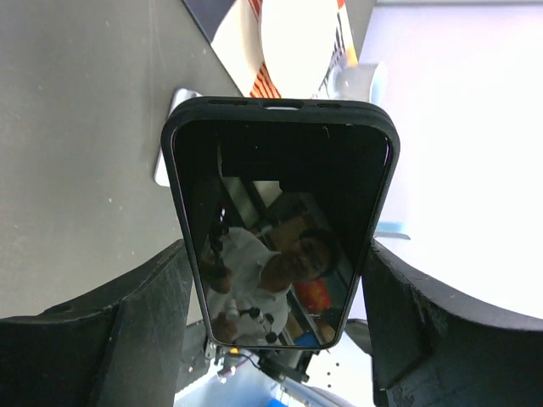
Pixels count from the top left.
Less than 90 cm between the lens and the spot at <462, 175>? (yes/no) yes
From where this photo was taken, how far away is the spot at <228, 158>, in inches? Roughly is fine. 4 in
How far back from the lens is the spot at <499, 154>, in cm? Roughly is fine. 69 cm
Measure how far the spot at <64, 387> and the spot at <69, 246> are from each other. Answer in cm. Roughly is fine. 29 cm
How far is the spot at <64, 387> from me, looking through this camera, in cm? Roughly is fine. 6 cm
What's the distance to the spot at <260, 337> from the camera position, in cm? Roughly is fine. 18 cm
